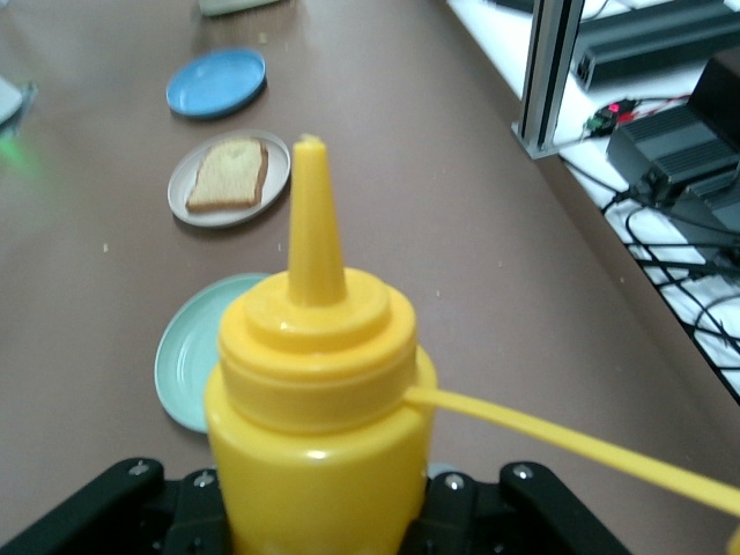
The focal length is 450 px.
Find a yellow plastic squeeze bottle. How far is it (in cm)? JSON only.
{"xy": [319, 445], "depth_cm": 7.8}
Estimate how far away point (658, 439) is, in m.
0.424
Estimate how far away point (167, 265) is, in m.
0.645
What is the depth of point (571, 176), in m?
0.622
